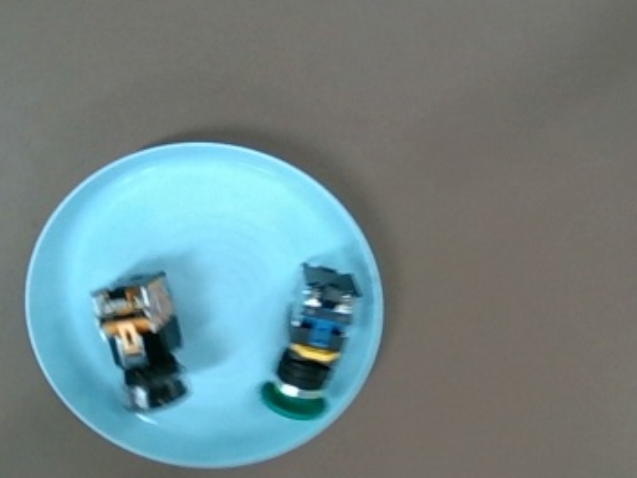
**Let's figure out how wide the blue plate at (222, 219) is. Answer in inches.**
The blue plate at (222, 219): about 7.3 in.

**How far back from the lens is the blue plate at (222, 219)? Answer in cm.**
The depth is 37.3 cm.

